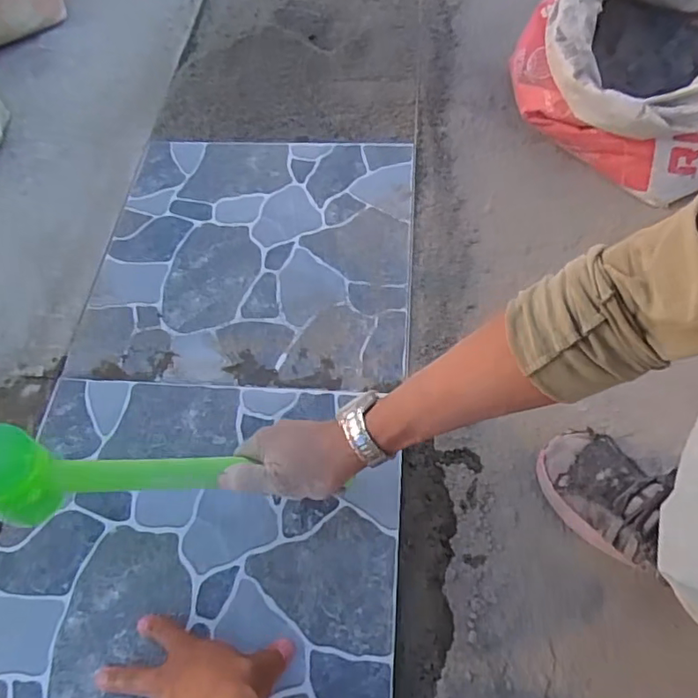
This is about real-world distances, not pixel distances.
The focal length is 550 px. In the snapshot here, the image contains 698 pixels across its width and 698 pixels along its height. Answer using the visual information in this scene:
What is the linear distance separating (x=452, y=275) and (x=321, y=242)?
175 millimetres

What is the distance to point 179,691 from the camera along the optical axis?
1.300 feet

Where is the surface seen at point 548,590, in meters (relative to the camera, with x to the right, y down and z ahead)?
(0.192, 0.232, 0.529)

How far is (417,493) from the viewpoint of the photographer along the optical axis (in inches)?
22.09

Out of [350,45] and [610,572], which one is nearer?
[610,572]

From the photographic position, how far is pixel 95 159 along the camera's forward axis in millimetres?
814

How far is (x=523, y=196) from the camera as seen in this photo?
0.770m

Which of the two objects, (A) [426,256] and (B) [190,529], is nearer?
(B) [190,529]

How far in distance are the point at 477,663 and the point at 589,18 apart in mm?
726

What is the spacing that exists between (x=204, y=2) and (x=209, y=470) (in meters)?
0.882

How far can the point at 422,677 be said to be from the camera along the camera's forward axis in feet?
1.570

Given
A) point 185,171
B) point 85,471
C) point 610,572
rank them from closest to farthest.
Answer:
point 85,471, point 610,572, point 185,171

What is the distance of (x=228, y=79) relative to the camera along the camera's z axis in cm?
87.3

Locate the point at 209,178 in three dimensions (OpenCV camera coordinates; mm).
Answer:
(-198, -242, 782)

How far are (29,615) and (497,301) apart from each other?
603 mm

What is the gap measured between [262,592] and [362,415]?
0.207 m

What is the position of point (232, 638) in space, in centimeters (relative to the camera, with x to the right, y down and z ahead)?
(-10.6, 26.3, 50.1)

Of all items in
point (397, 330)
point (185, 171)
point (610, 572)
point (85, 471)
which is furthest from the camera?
point (185, 171)

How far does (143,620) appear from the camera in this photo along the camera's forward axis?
1.656 feet

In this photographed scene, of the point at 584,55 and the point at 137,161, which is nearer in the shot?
the point at 584,55

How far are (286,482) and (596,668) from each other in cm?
33.2

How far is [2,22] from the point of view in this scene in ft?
2.916

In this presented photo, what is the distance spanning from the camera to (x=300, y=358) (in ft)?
2.086
